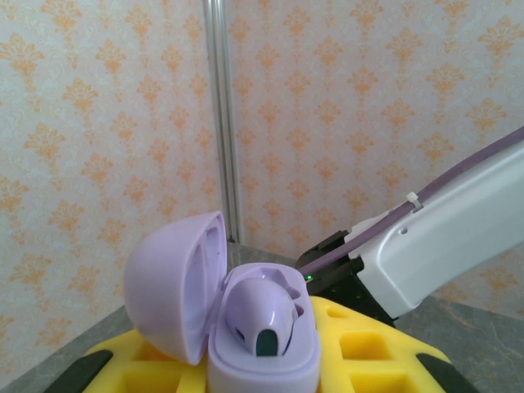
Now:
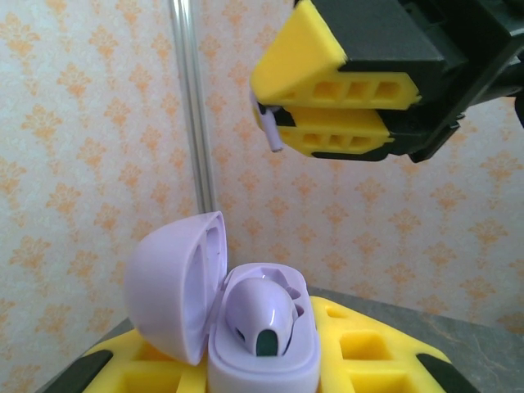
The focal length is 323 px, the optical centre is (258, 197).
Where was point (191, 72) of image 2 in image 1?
[220, 54]
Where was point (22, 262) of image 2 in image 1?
[59, 224]
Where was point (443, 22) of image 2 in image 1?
moved
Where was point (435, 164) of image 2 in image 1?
[461, 149]
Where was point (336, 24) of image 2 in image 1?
moved
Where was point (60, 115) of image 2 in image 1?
[96, 88]
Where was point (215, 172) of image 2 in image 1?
[239, 153]
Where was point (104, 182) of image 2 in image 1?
[134, 156]
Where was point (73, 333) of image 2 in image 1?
[101, 295]
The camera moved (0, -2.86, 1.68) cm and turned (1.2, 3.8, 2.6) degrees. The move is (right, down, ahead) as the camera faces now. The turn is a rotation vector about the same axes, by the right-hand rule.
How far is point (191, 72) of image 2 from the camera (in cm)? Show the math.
In image 1: (220, 54)
Lens distortion: small
With the camera's turn undone = (220, 54) rotated by (-1.2, -3.8, -2.6) degrees = (192, 63)
Disparity in y = 63 − 72 = -9 px, too small to triangulate
Estimated depth ≈ 73.5 cm
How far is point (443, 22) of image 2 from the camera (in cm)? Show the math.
In image 1: it moved, so can't triangulate
Estimated depth ≈ 12.1 cm
